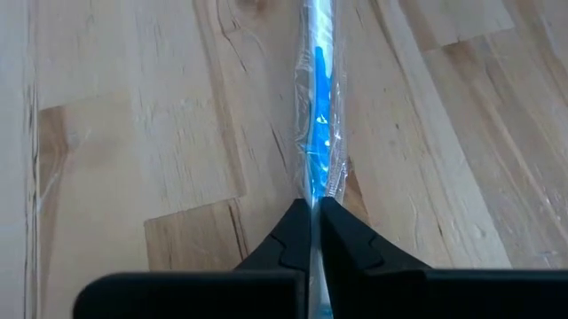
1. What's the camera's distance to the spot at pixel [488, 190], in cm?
11.0
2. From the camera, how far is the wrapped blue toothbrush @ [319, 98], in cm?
11.7
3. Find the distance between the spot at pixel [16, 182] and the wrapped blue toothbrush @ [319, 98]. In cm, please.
13.5
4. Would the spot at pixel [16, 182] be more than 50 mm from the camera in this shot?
Yes
